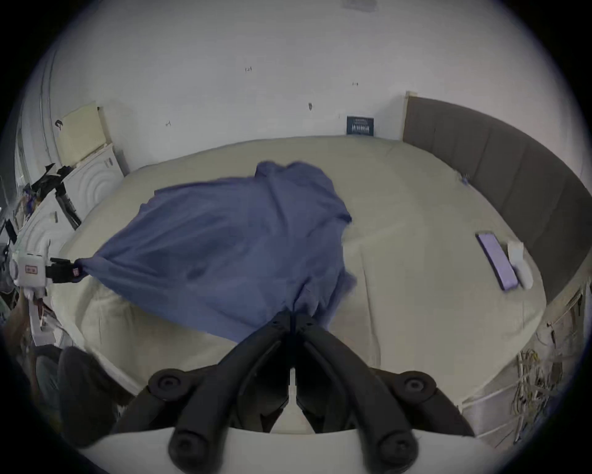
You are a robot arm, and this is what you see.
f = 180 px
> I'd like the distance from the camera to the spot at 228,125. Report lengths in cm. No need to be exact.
91 cm
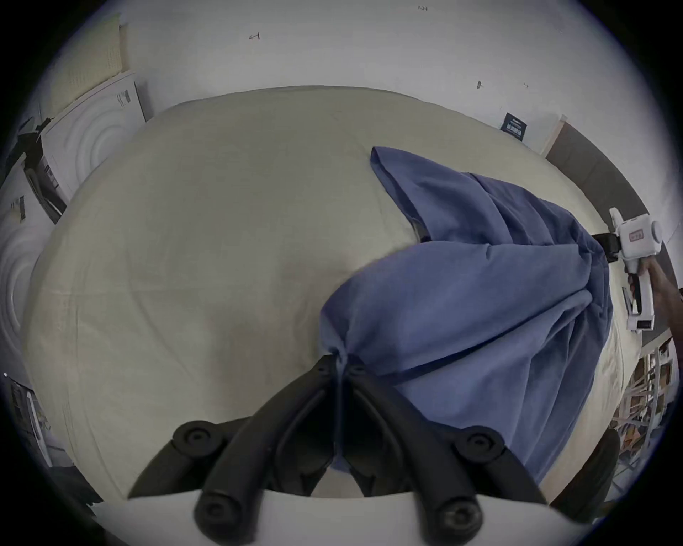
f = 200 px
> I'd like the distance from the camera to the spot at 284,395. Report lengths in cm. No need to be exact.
7 cm
